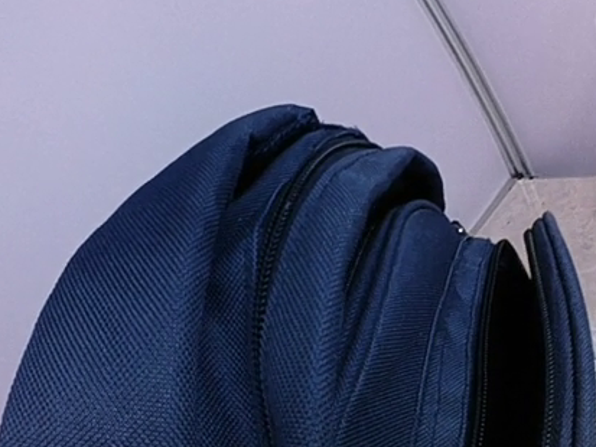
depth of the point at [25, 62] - 0.566 metres
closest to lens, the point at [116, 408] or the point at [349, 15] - The point at [116, 408]
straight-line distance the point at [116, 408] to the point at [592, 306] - 0.647 metres
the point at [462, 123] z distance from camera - 0.940 metres
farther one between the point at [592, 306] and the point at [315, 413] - The point at [592, 306]
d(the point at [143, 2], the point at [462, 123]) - 0.621 metres
